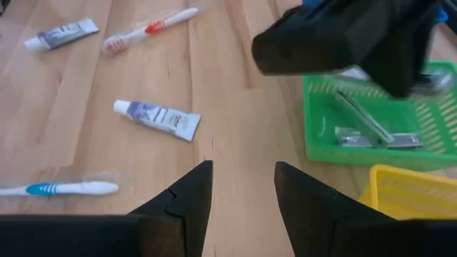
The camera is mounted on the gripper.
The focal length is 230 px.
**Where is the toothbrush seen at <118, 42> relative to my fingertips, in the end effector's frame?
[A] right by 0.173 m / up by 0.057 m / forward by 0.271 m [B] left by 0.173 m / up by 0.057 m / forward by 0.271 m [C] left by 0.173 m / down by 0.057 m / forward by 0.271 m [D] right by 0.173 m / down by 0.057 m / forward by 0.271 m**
[B]

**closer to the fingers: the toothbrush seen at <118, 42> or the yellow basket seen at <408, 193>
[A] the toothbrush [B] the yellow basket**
[B]

